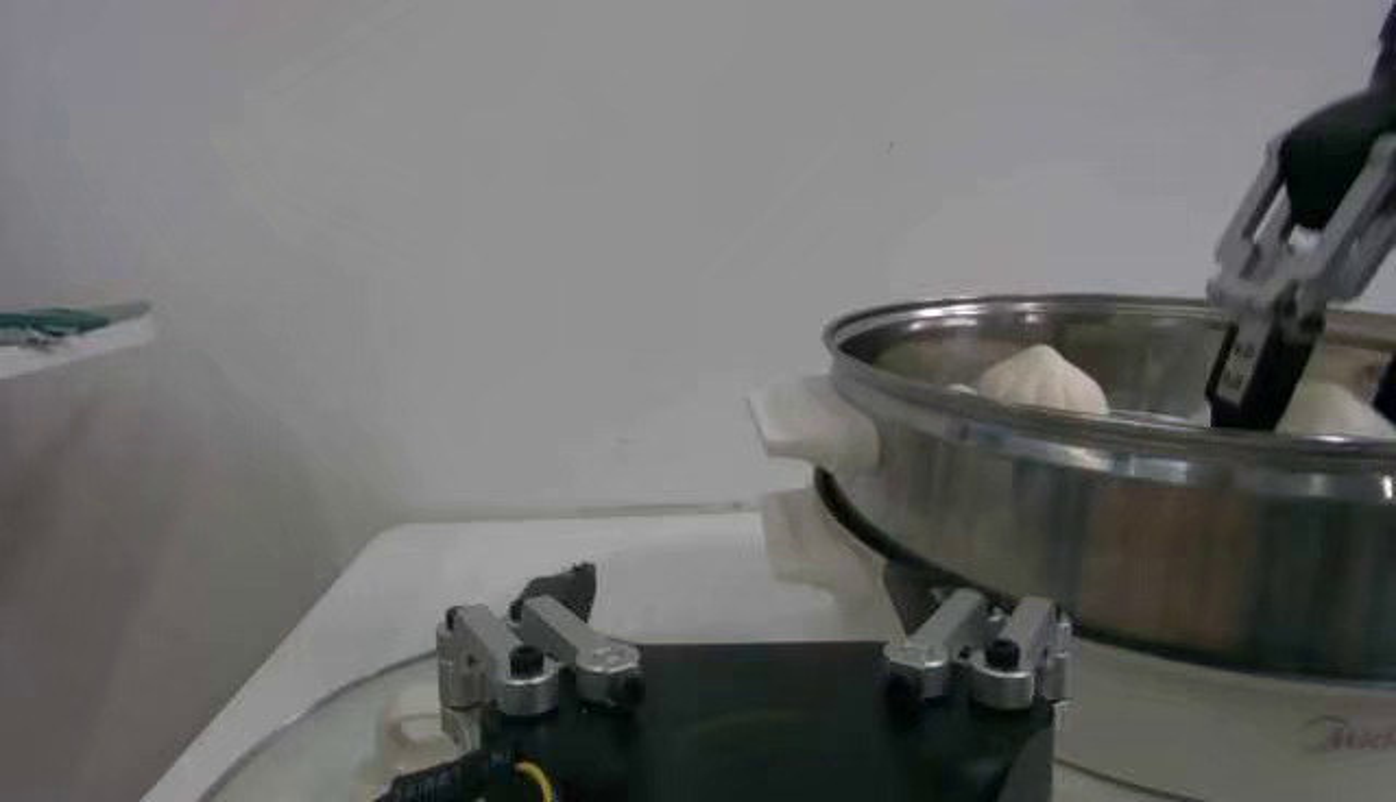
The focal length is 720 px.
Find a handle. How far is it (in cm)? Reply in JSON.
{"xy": [812, 428], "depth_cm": 28.9}
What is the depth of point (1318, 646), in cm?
19.9
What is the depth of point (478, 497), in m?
0.669
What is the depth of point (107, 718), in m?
0.720
